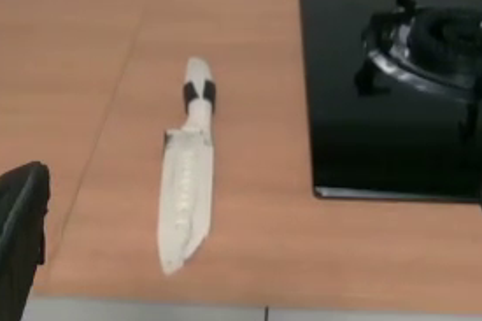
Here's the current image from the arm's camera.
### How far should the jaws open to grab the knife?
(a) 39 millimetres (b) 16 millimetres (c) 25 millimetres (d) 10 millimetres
a

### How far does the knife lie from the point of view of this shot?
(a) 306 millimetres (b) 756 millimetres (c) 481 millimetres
c

